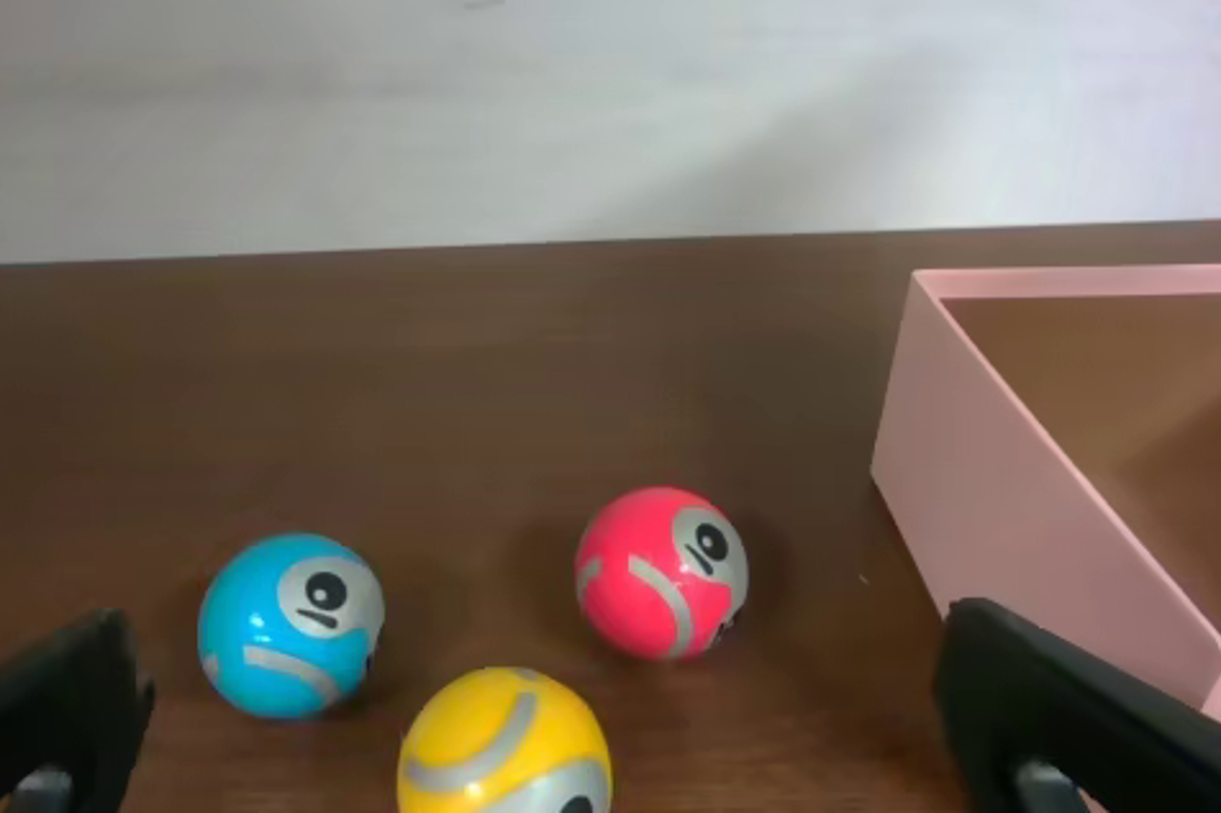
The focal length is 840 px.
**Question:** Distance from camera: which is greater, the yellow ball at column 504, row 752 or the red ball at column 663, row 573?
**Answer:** The red ball

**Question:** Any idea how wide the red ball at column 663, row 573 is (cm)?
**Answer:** 5.6 cm

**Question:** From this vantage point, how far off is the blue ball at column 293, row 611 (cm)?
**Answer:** 25.1 cm

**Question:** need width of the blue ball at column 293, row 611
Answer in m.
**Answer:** 0.053 m

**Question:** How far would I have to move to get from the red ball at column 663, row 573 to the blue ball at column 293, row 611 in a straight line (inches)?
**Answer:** 4.5 in

